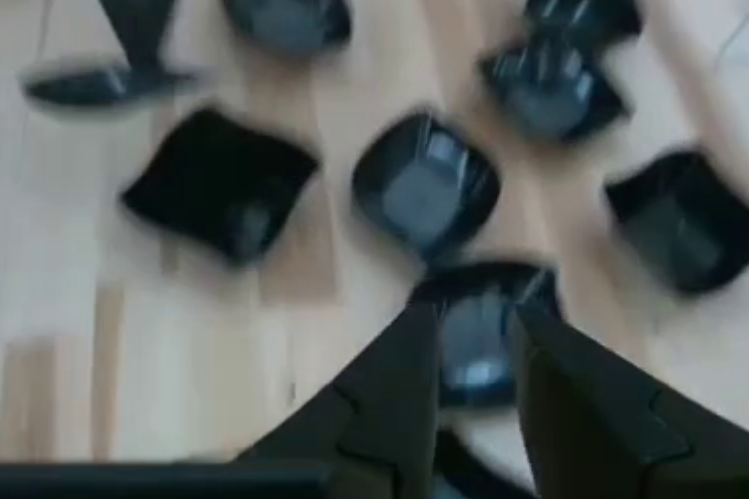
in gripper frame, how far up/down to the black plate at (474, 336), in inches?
4.7 down
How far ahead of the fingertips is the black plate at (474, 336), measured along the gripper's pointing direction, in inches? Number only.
7.8
